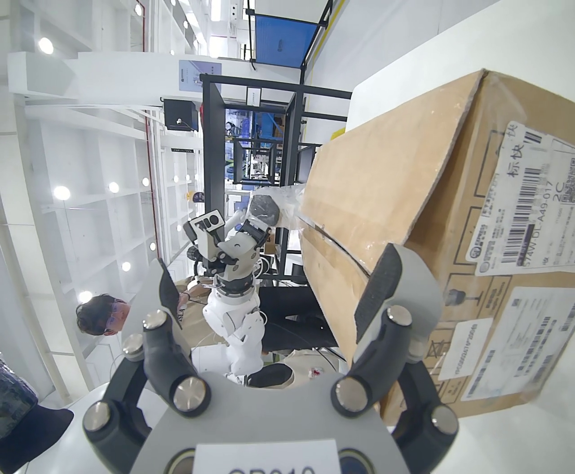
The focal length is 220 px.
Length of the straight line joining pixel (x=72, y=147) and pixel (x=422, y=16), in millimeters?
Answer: My estimate is 5366 millimeters.
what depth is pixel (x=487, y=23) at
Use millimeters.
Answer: It's 231 millimeters away.
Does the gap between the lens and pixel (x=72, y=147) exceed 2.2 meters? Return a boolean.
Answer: true
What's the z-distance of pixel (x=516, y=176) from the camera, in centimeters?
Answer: Depth: 11.1 centimeters.
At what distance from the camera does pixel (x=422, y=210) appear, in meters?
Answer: Roughly 0.121 meters.
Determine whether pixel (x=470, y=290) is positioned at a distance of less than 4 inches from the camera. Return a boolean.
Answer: false
